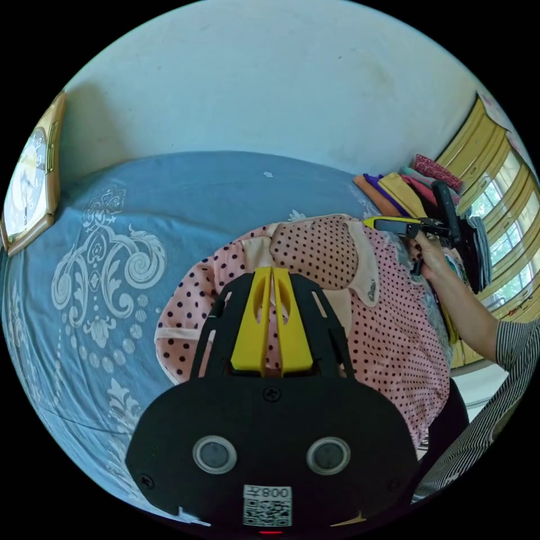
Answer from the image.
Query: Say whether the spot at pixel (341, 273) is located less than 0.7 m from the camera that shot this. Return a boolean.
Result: True
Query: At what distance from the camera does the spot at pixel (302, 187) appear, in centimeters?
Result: It's roughly 53.3 cm from the lens.
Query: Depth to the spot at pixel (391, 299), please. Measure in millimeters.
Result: The camera is 421 mm from the spot at pixel (391, 299).
